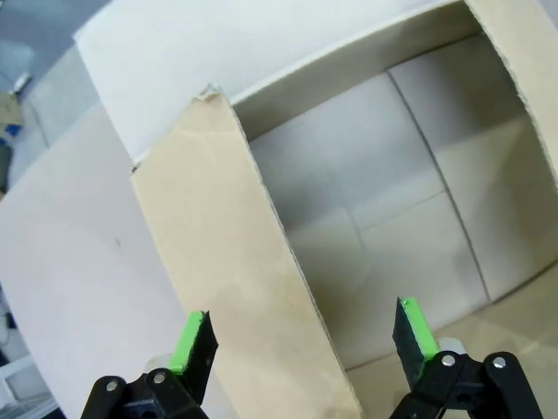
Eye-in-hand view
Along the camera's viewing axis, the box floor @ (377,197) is 29.7 cm out.
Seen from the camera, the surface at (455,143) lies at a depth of 27.7 cm.
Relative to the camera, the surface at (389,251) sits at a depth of 29.7 cm.
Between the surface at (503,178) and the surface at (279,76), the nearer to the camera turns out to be the surface at (279,76).
